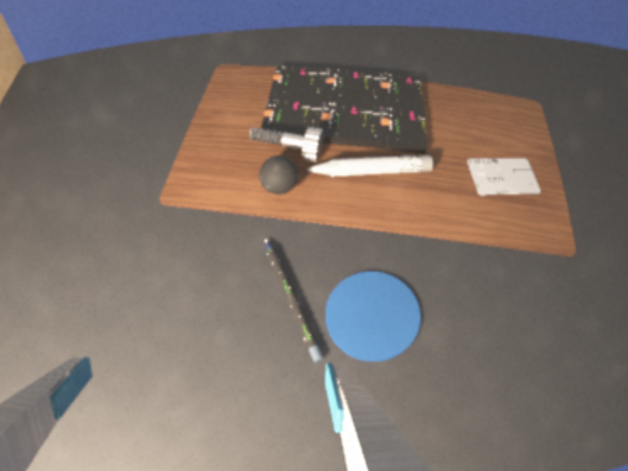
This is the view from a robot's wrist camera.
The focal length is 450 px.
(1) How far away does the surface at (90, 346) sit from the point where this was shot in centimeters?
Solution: It's roughly 39.9 centimetres from the lens.
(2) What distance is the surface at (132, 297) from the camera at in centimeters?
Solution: It's roughly 42.9 centimetres from the lens.
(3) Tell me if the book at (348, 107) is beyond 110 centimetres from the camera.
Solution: No
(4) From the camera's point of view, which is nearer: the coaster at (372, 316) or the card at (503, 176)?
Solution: That's the coaster.
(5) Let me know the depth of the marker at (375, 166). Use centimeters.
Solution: 50.1 centimetres.
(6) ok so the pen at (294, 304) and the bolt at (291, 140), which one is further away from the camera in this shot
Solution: the bolt
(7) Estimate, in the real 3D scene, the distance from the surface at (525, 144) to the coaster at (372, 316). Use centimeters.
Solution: Best guess: 32.5 centimetres.
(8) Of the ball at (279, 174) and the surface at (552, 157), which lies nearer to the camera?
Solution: The ball at (279, 174), I think.
